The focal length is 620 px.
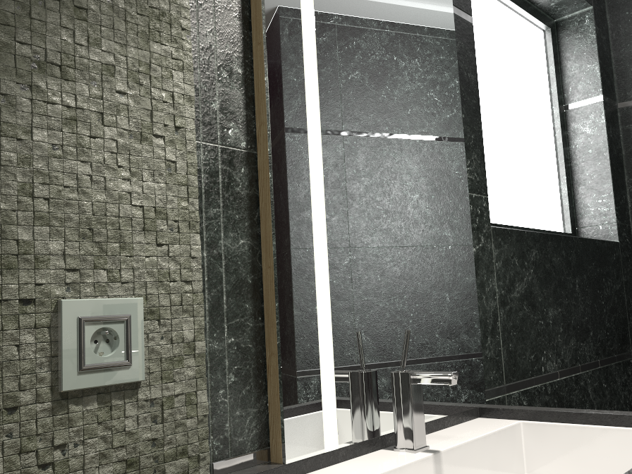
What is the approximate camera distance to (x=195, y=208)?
111 cm

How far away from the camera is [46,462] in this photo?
0.89m

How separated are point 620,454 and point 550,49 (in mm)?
2025

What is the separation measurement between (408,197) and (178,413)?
0.72 meters

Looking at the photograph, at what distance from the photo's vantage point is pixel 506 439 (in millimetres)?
1389

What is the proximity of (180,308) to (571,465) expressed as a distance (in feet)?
3.09

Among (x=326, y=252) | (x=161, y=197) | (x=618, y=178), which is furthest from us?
(x=618, y=178)

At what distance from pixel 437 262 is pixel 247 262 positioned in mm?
539

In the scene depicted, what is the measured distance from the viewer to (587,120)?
2.64m

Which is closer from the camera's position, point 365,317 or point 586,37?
point 365,317

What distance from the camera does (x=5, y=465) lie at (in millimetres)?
859

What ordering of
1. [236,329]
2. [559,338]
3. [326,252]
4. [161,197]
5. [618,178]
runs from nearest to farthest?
1. [161,197]
2. [236,329]
3. [326,252]
4. [559,338]
5. [618,178]

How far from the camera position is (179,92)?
1.11m

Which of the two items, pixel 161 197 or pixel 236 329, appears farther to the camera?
pixel 236 329

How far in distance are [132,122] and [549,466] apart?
3.80ft

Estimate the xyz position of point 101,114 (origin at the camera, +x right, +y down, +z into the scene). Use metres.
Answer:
(-0.33, -0.19, 1.02)

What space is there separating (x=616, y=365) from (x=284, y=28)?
1.88 m

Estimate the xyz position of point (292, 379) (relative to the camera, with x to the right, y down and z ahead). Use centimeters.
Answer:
(-4, 26, 114)

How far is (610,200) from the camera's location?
2.55 metres

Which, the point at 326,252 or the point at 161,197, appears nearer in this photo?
the point at 161,197

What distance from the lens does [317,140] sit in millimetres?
1269

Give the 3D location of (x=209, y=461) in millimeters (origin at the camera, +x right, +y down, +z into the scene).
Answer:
(-176, 375, 1057)

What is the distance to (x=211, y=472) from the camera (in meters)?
1.06
